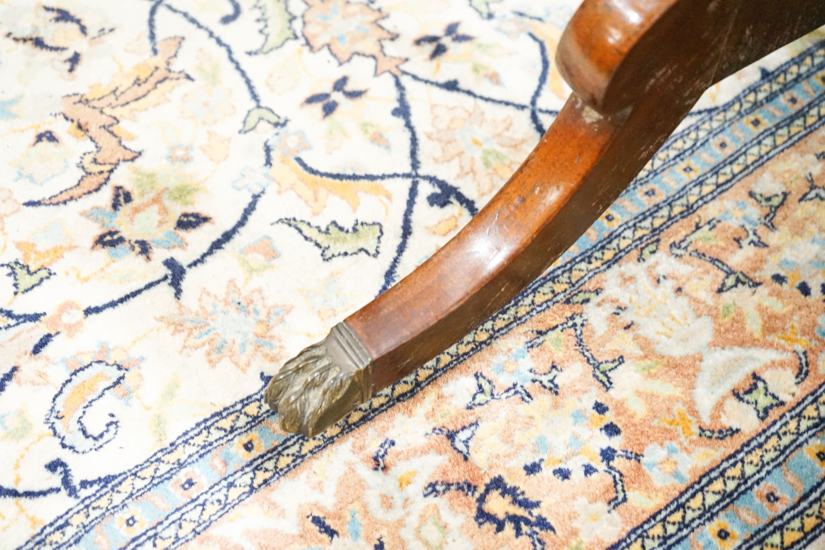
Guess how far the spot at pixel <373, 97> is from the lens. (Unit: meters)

0.685 meters

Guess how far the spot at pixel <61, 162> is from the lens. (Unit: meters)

0.644 meters

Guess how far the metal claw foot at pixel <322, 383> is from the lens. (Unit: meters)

0.482 meters

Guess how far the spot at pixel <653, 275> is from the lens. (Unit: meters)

0.577 meters

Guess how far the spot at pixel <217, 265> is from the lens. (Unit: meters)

0.591 meters

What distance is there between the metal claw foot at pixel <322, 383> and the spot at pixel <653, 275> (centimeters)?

24.5 centimeters

